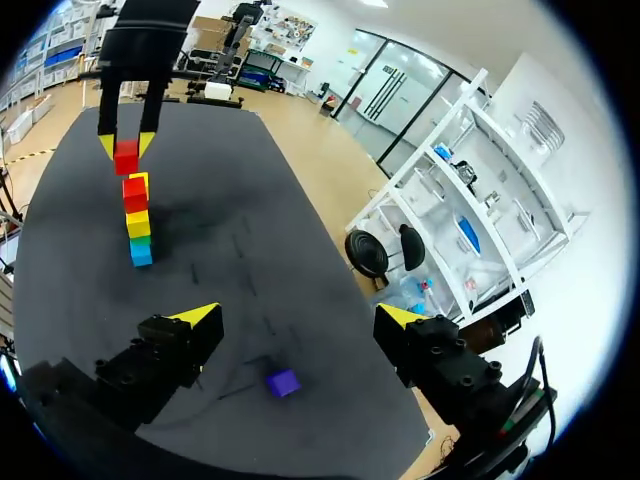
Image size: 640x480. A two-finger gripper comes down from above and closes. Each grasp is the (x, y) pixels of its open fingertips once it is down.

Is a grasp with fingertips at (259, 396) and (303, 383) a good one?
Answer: Yes

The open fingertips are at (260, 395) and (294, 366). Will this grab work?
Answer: Yes

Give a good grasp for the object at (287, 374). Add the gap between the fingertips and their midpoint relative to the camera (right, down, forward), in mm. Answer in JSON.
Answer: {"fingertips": [[261, 389], [296, 376]], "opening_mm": 55, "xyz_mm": [-36, 205, 234]}

